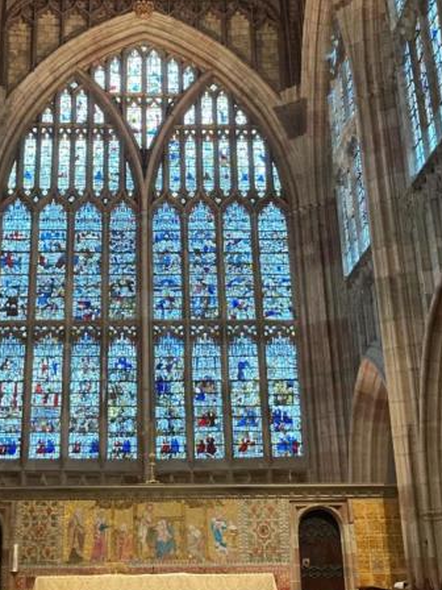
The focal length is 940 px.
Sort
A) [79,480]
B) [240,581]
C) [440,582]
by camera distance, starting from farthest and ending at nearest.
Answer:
[79,480], [440,582], [240,581]

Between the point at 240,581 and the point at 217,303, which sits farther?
the point at 217,303

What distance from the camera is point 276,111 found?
28.3 meters

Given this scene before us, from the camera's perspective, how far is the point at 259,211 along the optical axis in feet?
92.6

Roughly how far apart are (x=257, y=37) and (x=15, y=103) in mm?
7834

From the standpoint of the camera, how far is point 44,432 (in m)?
25.4

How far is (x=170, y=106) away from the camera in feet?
94.9

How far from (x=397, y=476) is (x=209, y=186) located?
41.3ft

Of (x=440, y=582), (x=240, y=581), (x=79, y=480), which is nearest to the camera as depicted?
(x=240, y=581)

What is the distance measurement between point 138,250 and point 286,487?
10339 millimetres

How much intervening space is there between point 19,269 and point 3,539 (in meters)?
10.1

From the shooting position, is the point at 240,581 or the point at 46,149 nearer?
the point at 240,581

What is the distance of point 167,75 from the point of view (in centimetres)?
2932

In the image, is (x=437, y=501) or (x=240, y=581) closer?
(x=240, y=581)

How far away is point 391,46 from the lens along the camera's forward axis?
20.4 meters

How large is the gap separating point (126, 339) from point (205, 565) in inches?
358

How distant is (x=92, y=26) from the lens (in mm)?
28475

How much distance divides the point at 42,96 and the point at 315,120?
831cm

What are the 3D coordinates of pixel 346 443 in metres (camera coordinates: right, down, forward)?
(3.16, 3.72, 24.31)

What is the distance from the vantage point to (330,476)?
79.8 ft

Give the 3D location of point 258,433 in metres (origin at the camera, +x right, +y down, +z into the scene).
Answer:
(1.00, 3.75, 25.89)

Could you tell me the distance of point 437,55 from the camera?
17745mm

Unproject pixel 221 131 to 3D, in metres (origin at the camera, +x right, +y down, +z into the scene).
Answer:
(0.02, -5.12, 29.03)
